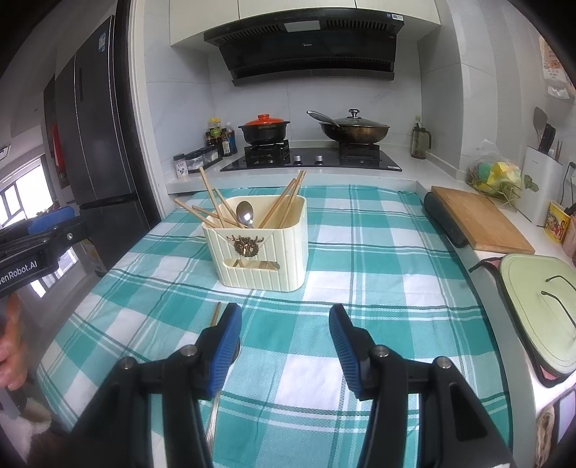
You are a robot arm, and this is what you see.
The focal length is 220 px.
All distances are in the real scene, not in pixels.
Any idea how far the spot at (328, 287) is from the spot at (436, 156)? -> 0.965 m.
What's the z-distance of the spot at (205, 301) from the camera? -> 0.369 m.
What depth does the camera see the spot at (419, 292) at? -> 0.330 m.
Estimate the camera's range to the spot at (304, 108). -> 1.068 m.
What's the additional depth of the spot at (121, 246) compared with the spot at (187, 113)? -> 0.209 m.
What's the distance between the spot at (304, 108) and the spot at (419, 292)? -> 1.150 m.
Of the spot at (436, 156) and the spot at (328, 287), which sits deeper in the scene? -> The spot at (436, 156).
